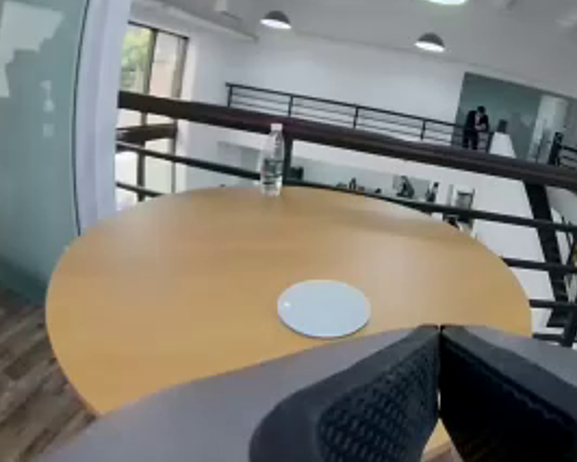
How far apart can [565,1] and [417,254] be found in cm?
613.9

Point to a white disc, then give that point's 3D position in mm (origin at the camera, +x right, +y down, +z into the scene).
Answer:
(322, 309), at (51, 131, 566)

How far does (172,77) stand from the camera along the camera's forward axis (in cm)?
638.5

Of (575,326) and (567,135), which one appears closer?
(575,326)

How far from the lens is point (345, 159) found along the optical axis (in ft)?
20.496

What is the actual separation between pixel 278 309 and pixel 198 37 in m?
7.076

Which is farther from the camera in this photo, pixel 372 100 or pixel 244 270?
pixel 372 100

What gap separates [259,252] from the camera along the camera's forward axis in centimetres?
75.1

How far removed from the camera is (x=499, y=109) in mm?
5086

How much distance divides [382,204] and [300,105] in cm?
622.9

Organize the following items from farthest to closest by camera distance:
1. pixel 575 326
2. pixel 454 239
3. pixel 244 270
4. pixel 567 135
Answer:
pixel 567 135 → pixel 575 326 → pixel 454 239 → pixel 244 270

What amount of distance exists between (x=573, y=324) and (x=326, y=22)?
22.656 feet

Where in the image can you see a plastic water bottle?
(272,161)

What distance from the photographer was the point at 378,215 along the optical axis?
993 mm

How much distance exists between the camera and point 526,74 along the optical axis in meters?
4.668

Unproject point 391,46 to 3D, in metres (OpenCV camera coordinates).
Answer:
(1.810, -3.662, 5.662)

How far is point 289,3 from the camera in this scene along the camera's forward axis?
20.290 feet

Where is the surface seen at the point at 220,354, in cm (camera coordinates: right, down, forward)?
(-9.8, 16.7, 48.0)

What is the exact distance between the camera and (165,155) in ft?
4.711
